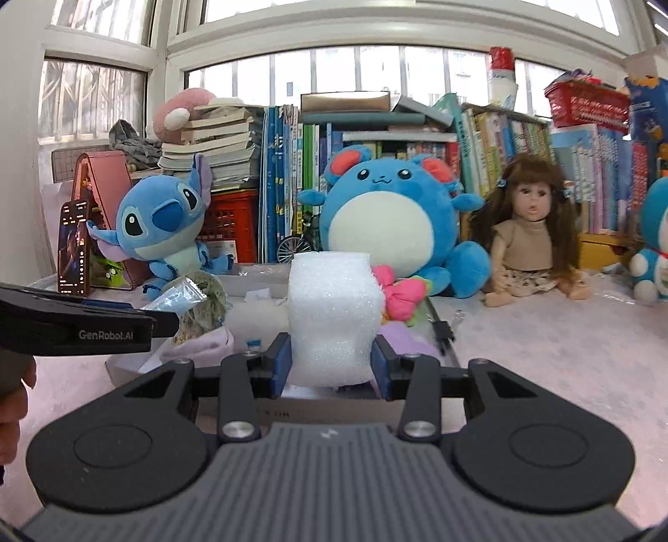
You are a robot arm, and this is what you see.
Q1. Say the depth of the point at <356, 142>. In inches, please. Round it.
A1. 20 inches

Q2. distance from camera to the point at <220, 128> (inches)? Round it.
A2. 20 inches

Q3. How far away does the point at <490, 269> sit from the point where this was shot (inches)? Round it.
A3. 16 inches

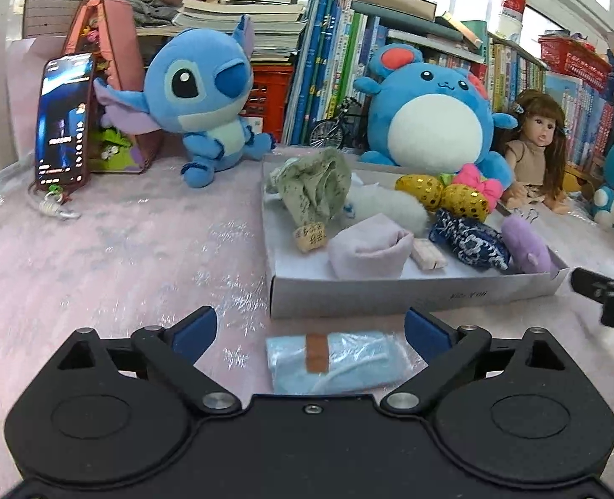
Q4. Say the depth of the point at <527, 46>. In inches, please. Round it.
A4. 24 inches

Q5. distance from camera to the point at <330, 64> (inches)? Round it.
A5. 18 inches

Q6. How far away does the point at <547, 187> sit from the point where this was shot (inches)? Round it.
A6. 19 inches

